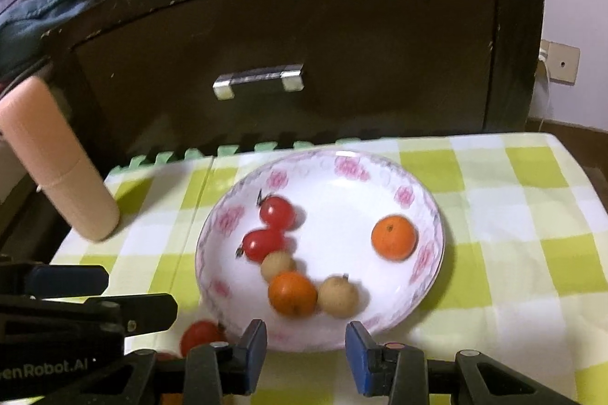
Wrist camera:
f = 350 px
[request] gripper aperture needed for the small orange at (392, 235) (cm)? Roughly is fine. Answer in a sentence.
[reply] The breadth of the small orange at (392, 235) is about 3 cm.
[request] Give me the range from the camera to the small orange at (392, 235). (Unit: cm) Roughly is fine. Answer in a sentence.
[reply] Relative to the camera, the small orange at (392, 235) sits at a depth of 23 cm.
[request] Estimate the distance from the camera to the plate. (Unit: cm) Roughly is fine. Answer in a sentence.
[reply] Judging by eye, the plate is 29 cm from the camera.
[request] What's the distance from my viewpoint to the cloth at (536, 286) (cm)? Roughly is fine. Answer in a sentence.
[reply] The estimated depth of the cloth at (536, 286) from the camera is 21 cm.
